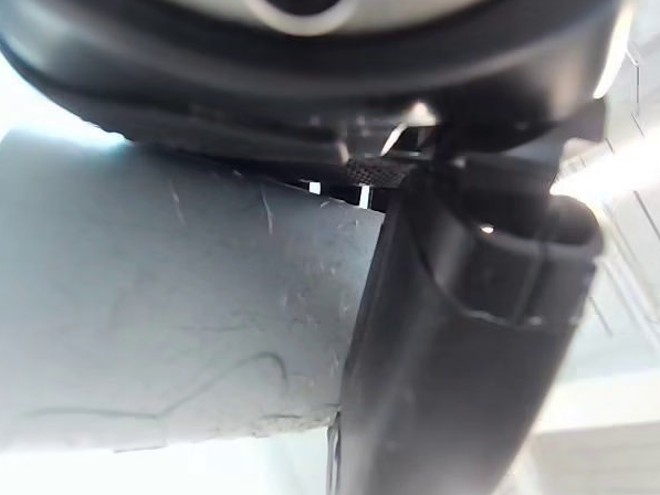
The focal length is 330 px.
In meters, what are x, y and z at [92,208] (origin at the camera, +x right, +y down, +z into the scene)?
(-0.045, -0.007, 0.065)

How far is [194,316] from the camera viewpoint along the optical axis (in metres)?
0.067

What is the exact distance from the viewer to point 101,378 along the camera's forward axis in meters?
0.061

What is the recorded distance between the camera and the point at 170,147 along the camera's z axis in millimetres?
72

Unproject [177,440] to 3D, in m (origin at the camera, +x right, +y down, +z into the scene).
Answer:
(-0.030, 0.039, 0.067)

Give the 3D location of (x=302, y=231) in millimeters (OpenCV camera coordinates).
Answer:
(-7, -4, 81)

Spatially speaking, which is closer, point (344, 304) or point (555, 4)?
point (555, 4)

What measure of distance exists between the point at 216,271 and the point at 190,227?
1.1cm

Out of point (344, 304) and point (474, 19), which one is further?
point (344, 304)

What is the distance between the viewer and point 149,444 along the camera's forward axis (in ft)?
0.214

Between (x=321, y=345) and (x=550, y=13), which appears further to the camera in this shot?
(x=321, y=345)

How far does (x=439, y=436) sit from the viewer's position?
5.7 cm

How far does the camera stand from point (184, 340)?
0.066 meters

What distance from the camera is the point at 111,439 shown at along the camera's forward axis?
6.2 centimetres

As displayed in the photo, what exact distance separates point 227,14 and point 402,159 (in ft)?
0.118

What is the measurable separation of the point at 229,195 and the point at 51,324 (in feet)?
0.130

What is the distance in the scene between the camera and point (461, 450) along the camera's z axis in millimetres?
58

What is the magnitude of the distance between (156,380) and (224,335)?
1.4 cm

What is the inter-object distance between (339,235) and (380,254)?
0.082 ft

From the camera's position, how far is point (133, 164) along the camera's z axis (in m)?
0.070

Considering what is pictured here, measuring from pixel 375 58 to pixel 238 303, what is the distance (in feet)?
0.172
